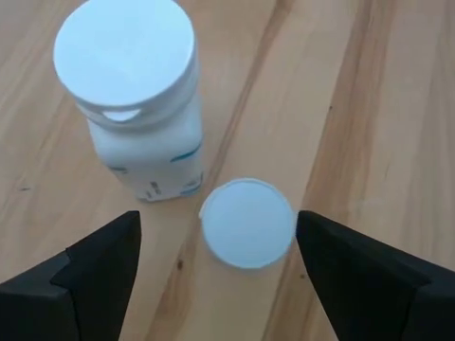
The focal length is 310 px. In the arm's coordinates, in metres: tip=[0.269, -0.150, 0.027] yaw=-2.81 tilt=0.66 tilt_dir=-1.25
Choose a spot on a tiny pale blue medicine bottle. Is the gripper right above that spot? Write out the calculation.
Tiny pale blue medicine bottle: at (246, 224)
Going straight down, the gripper lands at: (215, 227)
Gap right in the picture ≈ 0.006 m
Gap up in the picture ≈ -0.003 m
Picture right, in the arm's axes = (cos(yaw), sin(yaw)) = (cos(-2.81), sin(-2.81)) = (-0.946, -0.326)
Picture up, in the arm's axes = (-sin(yaw), cos(yaw)) = (0.326, -0.946)
Move = gap right · picture right + gap up · picture up = 0.006 · (-0.946, -0.326) + (-0.003) · (0.326, -0.946) = (-0.007, 0.001) m
Goal = tip + move = (0.269, -0.150) + (-0.007, 0.001) = (0.262, -0.149) m
Length of the move = √((-0.007)² + 0.001²) = 0.007 m
Lined up (within 0.02 m)? 0.007 < 0.02, so yes
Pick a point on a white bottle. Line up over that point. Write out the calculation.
White bottle: at (134, 95)
Going straight down, the gripper lands at: (215, 227)
Gap right in the picture ≈ -0.023 m
Gap up in the picture ≈ 0.026 m
Picture right, in the arm's axes = (cos(yaw), sin(yaw)) = (cos(-2.81), sin(-2.81)) = (-0.946, -0.326)
Picture up, in the arm's axes = (-sin(yaw), cos(yaw)) = (0.326, -0.946)
Move = gap right · picture right + gap up · picture up = -0.023 · (-0.946, -0.326) + 0.026 · (0.326, -0.946) = (0.030, -0.017) m
Goal = tip + move = (0.269, -0.150) + (0.030, -0.017) = (0.299, -0.167) m
Length of the move = √(0.030² + (-0.017)²) = 0.034 m
Lined up to begin with (within 0.02 m)? 0.034 ≥ 0.02, so no
